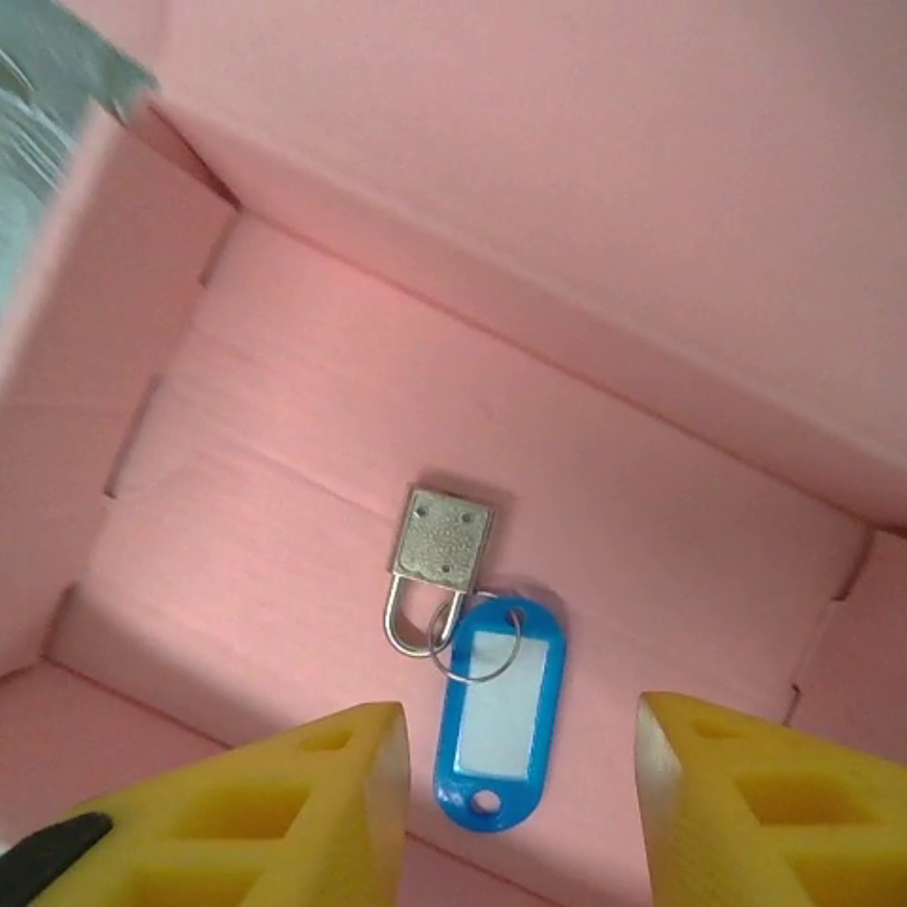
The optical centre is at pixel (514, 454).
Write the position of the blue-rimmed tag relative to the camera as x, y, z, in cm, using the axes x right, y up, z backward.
(-0.3, -5.3, -14.5)
